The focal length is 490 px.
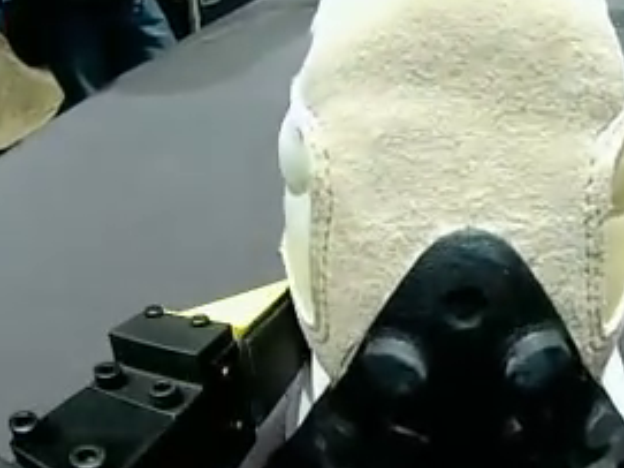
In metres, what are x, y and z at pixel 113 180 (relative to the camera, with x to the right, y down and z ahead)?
(-0.123, -0.024, 0.283)

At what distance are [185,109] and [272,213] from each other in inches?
7.00

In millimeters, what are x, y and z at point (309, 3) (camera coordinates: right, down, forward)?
(-18, -345, 694)

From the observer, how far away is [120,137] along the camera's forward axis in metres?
0.34

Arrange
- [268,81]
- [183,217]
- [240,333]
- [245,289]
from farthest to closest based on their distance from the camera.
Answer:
[268,81] > [183,217] > [245,289] > [240,333]

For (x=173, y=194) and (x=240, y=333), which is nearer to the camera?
(x=240, y=333)

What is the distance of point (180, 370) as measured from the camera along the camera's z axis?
8.4 centimetres

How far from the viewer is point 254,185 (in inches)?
10.22

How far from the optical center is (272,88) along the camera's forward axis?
383 millimetres

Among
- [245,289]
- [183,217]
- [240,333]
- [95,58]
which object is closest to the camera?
[240,333]

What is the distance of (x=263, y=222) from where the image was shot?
230 millimetres

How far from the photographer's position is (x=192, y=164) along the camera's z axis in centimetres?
28.8

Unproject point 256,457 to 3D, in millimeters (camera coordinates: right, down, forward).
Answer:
(-21, 65, 132)

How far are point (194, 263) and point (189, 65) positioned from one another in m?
0.33

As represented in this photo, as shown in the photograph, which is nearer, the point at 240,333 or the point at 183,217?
the point at 240,333

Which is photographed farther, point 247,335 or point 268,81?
point 268,81

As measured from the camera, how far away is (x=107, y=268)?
0.703 feet

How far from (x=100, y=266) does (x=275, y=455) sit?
127 mm

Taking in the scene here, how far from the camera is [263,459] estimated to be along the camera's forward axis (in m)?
0.13

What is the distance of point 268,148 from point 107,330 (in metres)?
0.15

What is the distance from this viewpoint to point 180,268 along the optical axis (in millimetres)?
208

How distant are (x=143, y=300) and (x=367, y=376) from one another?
143 mm

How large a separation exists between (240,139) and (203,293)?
142mm
